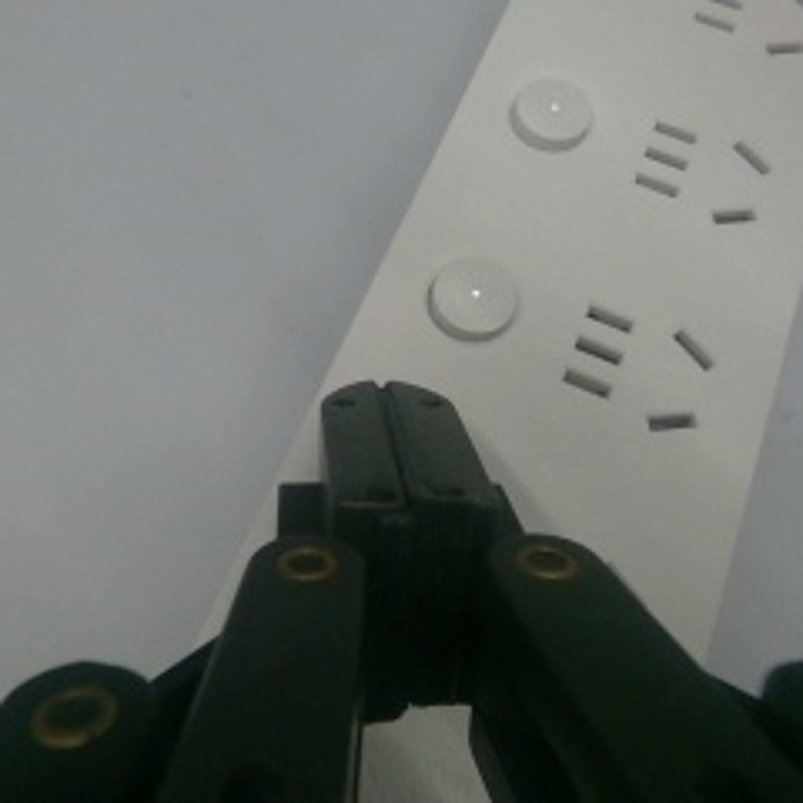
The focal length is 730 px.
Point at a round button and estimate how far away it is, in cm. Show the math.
Pixel: (550, 112)
Edge pixels: (510, 113), (590, 113)
Span in pixels = 590 - 510 = 80 px
Actual span ≈ 1.4 cm
Depth = focal length · actual span / span in pixels = 730 · 1.4 / 80 = 12.8 cm
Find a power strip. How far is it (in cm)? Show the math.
Pixel: (583, 292)
Edge pixels: (399, 230), (787, 330)
Span in pixels = √((787 - 399)² + (330 - 230)²) = 401 px
Actual span ≈ 6.5 cm
Depth = focal length · actual span / span in pixels = 730 · 6.5 / 401 = 11.8 cm
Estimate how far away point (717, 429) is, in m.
0.11
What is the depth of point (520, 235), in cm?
12.4
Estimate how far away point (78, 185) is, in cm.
16.5
